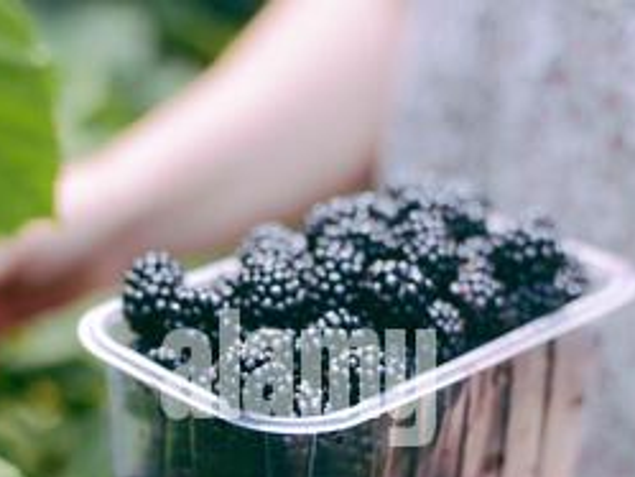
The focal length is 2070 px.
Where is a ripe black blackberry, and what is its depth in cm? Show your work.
Position in the image: (355, 225)
Edge pixels: (307, 218), (394, 235)
Apparent size = √((394 - 307)² + (235 - 218)²) = 89 px
Actual size ≈ 2.8 cm
Distance from the camera = focal length · actual size / apparent size = 2070 · 2.8 / 89 = 65.1 cm
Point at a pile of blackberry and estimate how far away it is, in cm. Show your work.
Position in the image: (358, 289)
Edge pixels: (133, 330), (572, 258)
Apparent size = √((572 - 133)² + (330 - 258)²) = 445 px
Actual size ≈ 13.4 cm
Distance from the camera = focal length · actual size / apparent size = 2070 · 13.4 / 445 = 62.3 cm
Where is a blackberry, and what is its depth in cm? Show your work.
Position in the image: (271, 281)
Edge pixels: (263, 325), (281, 228)
Apparent size = √((281 - 263)² + (325 - 228)²) = 99 px
Actual size ≈ 2.9 cm
Distance from the camera = focal length · actual size / apparent size = 2070 · 2.9 / 99 = 60.6 cm
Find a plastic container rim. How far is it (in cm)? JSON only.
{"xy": [391, 399], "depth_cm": 60.2}
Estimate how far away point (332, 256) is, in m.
0.620
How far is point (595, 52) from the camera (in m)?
0.781
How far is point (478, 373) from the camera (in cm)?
63.5
